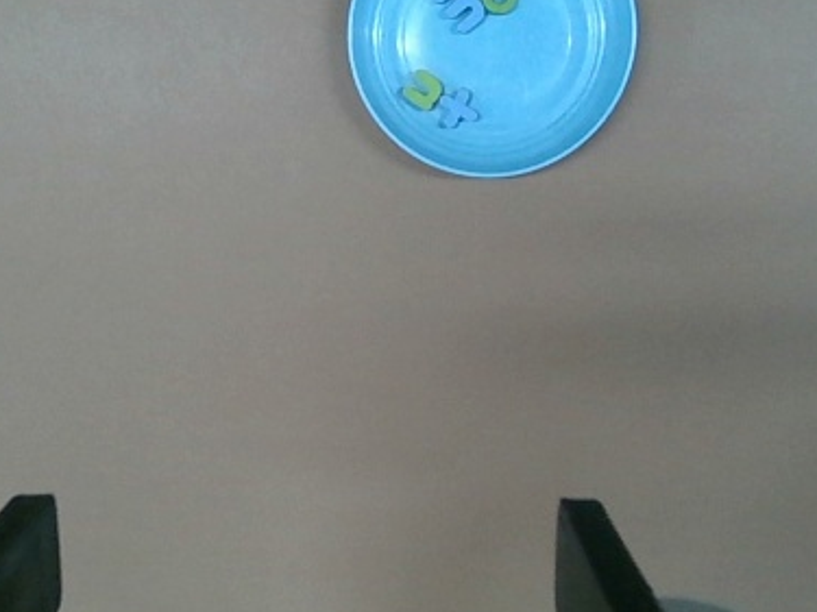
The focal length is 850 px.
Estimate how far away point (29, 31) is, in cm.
62.7
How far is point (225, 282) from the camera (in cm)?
64.4
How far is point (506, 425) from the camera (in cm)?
64.7
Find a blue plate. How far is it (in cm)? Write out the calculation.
Position in the image: (491, 16)
Edges: (349, 32), (635, 32)
Apparent size = 635 − 349 = 286 px
Real size ≈ 19.8 cm
Distance = focal length × real size / apparent size = 850 × 19.8 / 286 = 58.8 cm
